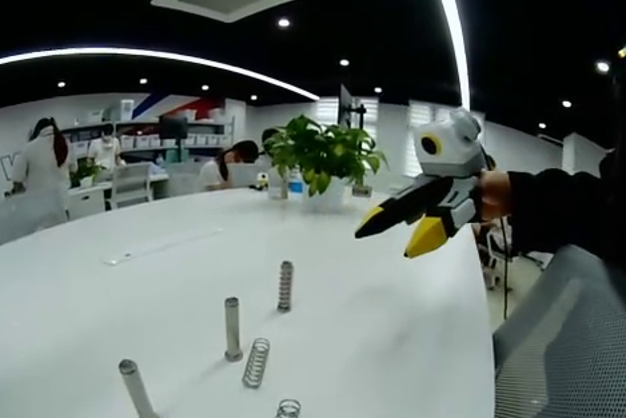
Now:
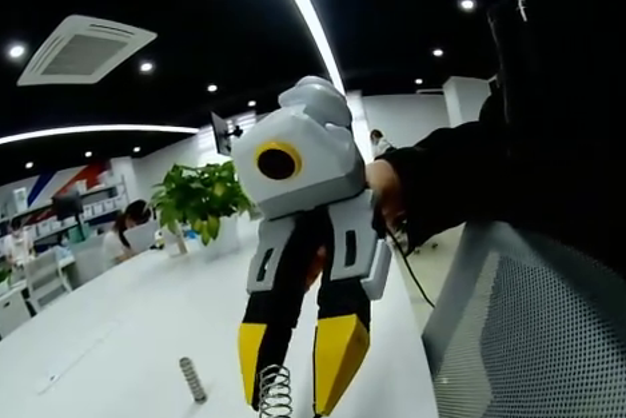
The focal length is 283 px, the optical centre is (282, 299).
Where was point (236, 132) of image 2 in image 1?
[359, 110]
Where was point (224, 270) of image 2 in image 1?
[322, 224]
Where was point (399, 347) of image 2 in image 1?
[470, 330]
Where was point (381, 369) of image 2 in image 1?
[453, 346]
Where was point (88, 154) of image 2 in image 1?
[205, 87]
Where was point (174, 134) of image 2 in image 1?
[295, 94]
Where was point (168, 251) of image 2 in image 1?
[269, 193]
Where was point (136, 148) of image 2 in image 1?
[254, 97]
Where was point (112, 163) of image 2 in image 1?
[226, 103]
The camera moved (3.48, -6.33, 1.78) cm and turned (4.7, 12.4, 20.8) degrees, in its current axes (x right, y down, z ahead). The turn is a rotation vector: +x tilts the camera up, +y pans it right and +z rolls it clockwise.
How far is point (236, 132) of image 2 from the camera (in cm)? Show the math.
Match in image 1: (359, 110)
Lens distortion: too large to triangulate
Depth by eye: about 202.6 cm
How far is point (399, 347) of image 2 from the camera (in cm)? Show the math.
Match in image 1: (470, 330)
Lens distortion: too large to triangulate
Depth by eye: about 32.5 cm
